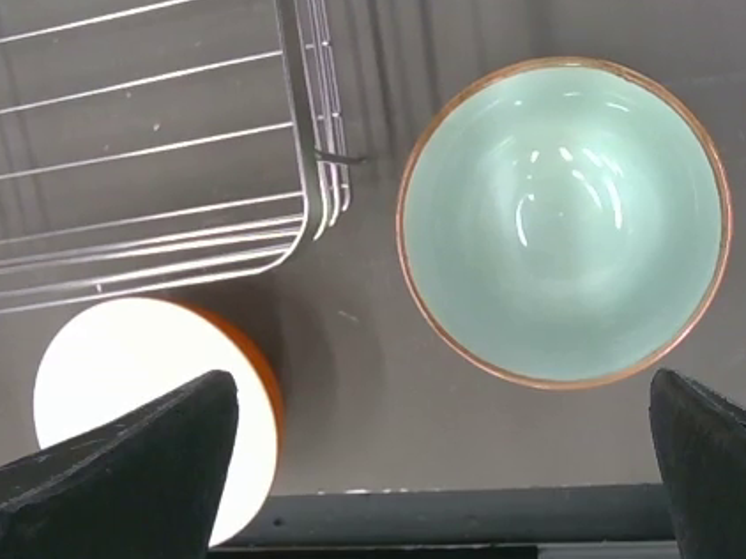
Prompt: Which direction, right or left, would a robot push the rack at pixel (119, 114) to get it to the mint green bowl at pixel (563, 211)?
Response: right

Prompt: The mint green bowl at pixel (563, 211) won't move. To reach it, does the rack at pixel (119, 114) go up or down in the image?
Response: down

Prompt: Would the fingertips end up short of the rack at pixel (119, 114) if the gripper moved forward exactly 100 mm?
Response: yes

